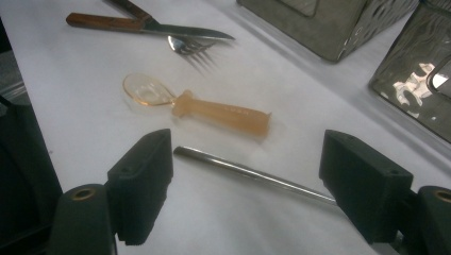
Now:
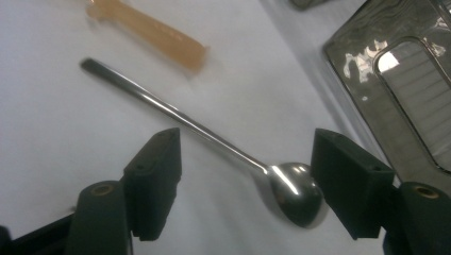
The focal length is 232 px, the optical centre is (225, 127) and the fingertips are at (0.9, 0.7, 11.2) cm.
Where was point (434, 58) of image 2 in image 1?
out of view
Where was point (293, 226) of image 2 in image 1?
out of view
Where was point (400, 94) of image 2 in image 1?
out of view
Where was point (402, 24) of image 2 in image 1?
[440, 46]
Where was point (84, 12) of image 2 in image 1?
[170, 113]
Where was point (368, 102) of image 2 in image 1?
[439, 121]
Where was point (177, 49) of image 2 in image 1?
[245, 121]
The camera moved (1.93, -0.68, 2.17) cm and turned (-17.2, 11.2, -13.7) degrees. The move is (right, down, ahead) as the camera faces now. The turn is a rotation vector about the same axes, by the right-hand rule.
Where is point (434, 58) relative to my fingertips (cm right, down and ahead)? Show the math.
Match in image 1: out of view, so can't triangulate
Depth by eye ≈ 12.1 cm
Right of the camera = (x − centre x) × depth ÷ focal length = (434 − 225) × 12.1 ÷ 232 = 10.9 cm
Down from the camera = (y − centre y) × depth ÷ focal length = (58 − 127) × 12.1 ÷ 232 = -3.6 cm
From the fingertips = (right, down, depth) − fingertips = (10.9, -3.6, 12.1) − (0.9, 0.7, 11.2) = (10.0, -4.3, 0.9) cm
Would the fingertips close on that exact spot? no
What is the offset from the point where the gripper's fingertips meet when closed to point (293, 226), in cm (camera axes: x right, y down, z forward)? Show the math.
Match in image 1: out of view, so can't triangulate
Depth by eye ≈ 14.7 cm
Right of the camera = (x − centre x) × depth ÷ focal length = (293 − 225) × 14.7 ÷ 232 = 4.3 cm
Down from the camera = (y − centre y) × depth ÷ focal length = (226 − 127) × 14.7 ÷ 232 = 6.3 cm
From the fingertips = (right, down, depth) − fingertips = (4.3, 6.3, 14.7) − (0.9, 0.7, 11.2) = (3.4, 5.6, 3.5) cm
Would the fingertips close on that exact spot? no
